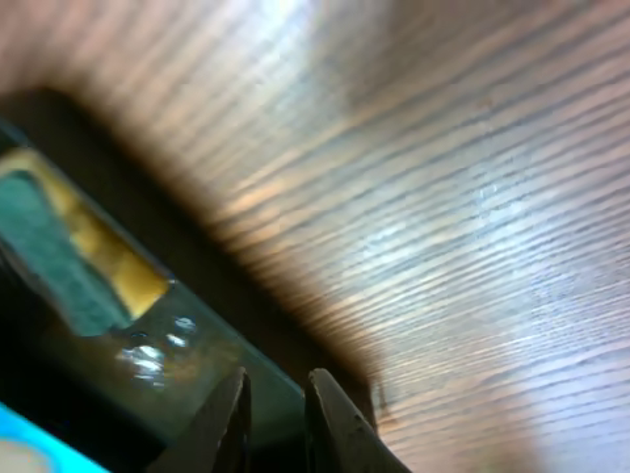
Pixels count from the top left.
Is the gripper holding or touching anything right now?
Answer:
No, nothing can be seen between its two black fingertips, which are apart.
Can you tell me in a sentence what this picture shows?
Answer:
A blurry close-up looks down on a wooden surface with a dark container at the left that has a green and yellow item inside.
Say whether point [158, 393] is located less than 0.47 m from the camera that shot this. Answer yes or no.
Answer:
yes
what's the real distance the point seen at [76, 263] to point [537, 65]
Measure in m.
Answer:
approx. 0.200 m
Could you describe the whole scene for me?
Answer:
A brown, streaky wood-grain surface fills most of the view, with light reflecting off it. On the left is a dark, open container holding something green and yellow, with shiny spots beside it. Two black gripper tips poke in at the bottom, and a bit of bright blue shows in the lower left corner.
From the camera, how far is the point seen at [76, 263]? Measure in m.
Answer:
approx. 0.187 m
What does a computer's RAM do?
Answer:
It temporarily stores the data and programs the computer is currently using.
depth of point [289, 44]
Measure in m.
Answer:
approx. 0.152 m
